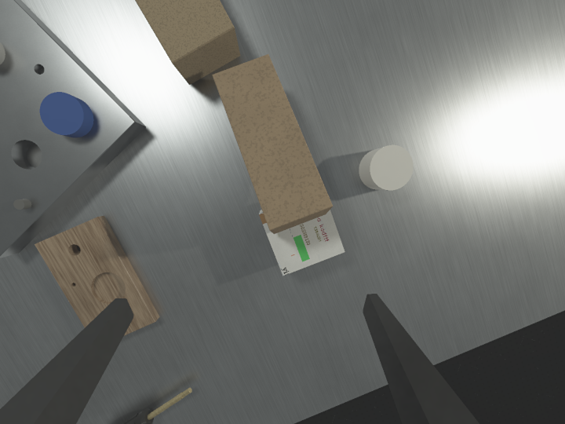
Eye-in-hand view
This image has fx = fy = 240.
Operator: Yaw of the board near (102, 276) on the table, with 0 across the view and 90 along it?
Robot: 67 degrees
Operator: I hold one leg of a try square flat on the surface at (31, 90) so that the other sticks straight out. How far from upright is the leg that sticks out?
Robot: 0 degrees
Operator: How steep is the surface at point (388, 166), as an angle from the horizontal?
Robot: 0 degrees
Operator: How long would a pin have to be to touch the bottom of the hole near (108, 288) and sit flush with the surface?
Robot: 0.4 cm
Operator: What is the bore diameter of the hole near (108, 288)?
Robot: 3.4 cm
